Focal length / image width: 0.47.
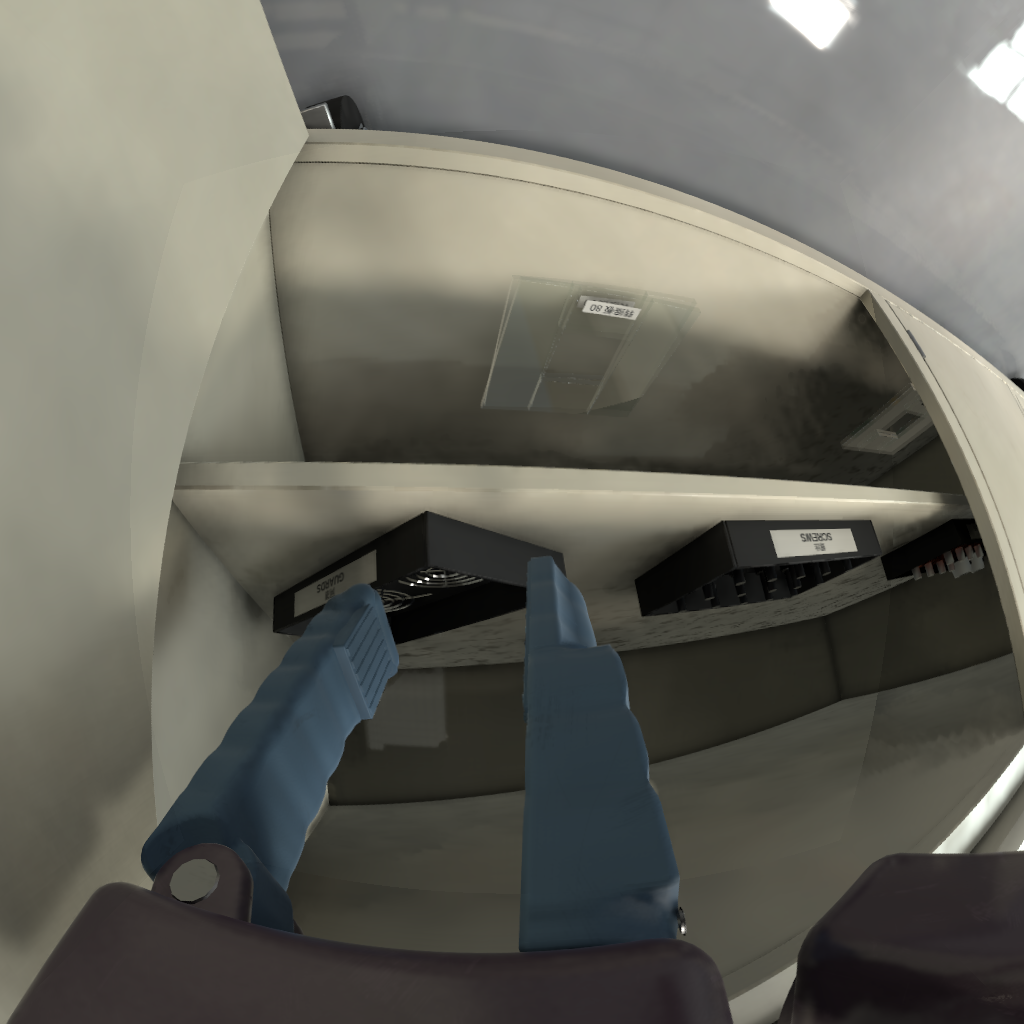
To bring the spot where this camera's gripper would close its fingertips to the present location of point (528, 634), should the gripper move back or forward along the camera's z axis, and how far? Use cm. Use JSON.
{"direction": "back", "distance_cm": 6.0}

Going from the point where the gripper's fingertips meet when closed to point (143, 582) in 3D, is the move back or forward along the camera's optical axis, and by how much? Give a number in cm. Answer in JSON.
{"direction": "back", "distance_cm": 7.6}

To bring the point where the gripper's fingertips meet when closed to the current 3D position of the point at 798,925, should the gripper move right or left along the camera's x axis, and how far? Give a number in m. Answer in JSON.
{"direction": "right", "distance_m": 0.132}

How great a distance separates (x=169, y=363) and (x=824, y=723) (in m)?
1.08

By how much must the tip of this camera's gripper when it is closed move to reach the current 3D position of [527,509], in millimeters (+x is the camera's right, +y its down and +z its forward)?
(0, -36, 68)

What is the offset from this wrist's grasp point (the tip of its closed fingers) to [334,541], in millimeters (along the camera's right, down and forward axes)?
(-111, -18, 78)

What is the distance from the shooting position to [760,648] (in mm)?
1040

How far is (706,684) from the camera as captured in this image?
0.96m

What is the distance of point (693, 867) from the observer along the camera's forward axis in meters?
0.27

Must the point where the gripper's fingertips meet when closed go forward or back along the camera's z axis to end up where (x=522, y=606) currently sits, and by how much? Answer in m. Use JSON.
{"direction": "forward", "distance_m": 0.147}

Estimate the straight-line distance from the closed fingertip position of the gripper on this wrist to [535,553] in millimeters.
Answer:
114

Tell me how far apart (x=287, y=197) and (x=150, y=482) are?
12.20 inches

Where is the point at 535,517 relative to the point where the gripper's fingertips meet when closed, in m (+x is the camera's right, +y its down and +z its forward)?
(0.005, -0.032, 0.079)

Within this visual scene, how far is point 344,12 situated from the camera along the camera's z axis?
0.861ft

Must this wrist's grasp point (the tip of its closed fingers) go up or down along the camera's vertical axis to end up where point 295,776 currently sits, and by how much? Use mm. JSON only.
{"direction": "down", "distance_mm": 33}

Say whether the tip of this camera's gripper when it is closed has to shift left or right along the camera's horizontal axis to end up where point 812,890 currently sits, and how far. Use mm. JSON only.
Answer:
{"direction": "right", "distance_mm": 160}

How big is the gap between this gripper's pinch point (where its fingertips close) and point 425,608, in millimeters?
236

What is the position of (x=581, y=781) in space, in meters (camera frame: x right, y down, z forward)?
(0.012, 0.045, 0.072)

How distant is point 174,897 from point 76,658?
0.215 feet

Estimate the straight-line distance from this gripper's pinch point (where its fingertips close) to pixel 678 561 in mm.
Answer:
206
